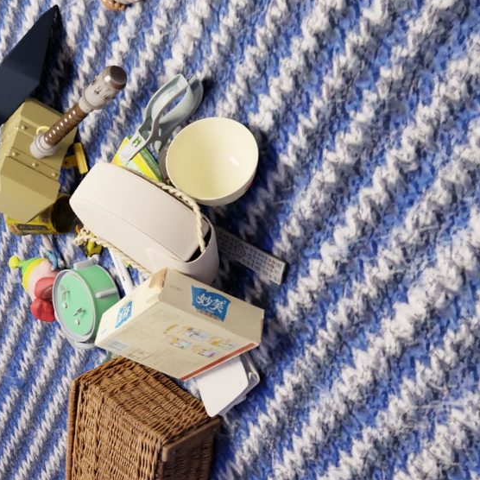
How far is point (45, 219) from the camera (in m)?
1.325
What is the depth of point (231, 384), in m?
1.106
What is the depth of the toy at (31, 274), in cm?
142.9
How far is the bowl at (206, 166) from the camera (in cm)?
103.4
